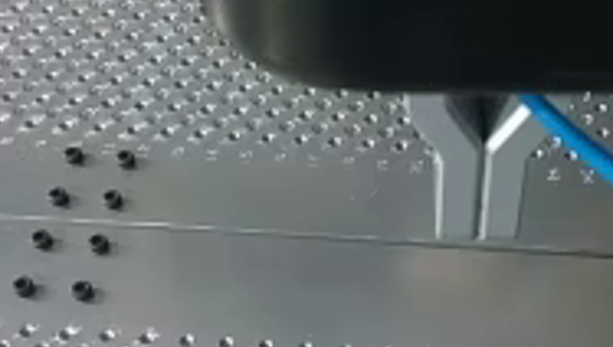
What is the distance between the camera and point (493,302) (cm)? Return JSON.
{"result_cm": 51.2}
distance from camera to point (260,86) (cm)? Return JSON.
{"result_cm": 62.3}
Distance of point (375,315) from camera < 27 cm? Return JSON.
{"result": false}
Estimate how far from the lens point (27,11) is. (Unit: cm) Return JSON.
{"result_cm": 67.9}
